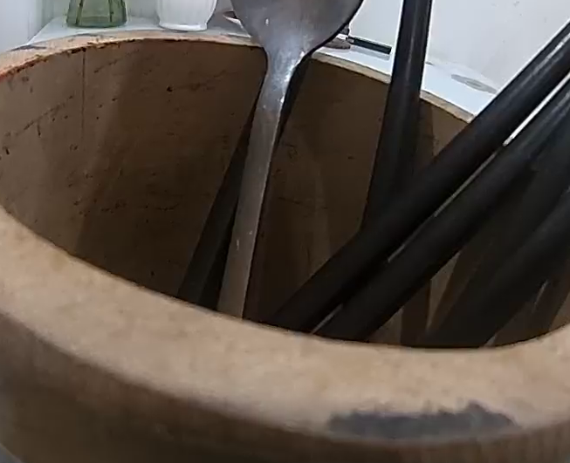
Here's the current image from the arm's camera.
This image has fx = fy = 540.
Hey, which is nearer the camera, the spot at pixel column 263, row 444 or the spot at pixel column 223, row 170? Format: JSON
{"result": "spot at pixel column 263, row 444"}
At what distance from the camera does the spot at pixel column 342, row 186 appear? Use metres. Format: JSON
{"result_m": 0.110}
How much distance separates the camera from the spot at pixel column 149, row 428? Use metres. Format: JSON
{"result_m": 0.029}
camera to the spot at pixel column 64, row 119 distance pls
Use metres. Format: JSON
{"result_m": 0.082}
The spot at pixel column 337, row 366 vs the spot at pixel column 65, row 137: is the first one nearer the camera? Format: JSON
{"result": true}
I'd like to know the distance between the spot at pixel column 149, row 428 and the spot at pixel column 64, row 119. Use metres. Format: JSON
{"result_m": 0.068}
